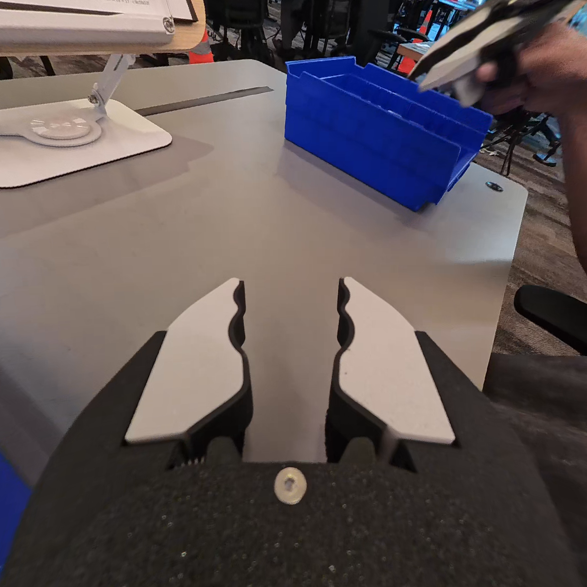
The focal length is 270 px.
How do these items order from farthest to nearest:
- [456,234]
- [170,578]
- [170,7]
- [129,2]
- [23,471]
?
[456,234] → [170,7] → [129,2] → [23,471] → [170,578]

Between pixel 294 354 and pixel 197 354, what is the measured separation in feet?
0.503

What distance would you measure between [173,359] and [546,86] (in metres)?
0.474

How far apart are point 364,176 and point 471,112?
0.230 m

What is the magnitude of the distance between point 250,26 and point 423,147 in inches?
123.46

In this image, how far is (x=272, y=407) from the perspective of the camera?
0.198 m

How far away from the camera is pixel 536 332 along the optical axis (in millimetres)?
1333

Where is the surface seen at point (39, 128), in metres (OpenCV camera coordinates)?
(-0.312, -0.202, 0.335)

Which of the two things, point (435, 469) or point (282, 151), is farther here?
point (282, 151)

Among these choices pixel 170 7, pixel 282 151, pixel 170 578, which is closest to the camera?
pixel 170 578

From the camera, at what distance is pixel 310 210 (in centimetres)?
36.3

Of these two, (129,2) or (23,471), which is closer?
(23,471)

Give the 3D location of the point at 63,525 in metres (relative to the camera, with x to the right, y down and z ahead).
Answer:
(-0.041, 0.041, 0.046)

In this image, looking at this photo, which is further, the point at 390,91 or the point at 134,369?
the point at 390,91

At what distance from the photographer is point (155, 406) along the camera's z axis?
0.217 ft

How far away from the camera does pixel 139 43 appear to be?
279 millimetres

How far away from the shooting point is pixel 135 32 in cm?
26.5

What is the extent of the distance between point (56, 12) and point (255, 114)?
13.05 inches

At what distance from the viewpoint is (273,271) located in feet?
0.926

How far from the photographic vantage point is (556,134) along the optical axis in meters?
3.726

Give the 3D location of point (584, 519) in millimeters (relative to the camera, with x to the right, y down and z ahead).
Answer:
(174, 135, 156)

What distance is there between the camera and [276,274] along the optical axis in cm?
28.1

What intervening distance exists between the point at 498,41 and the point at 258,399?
0.403m
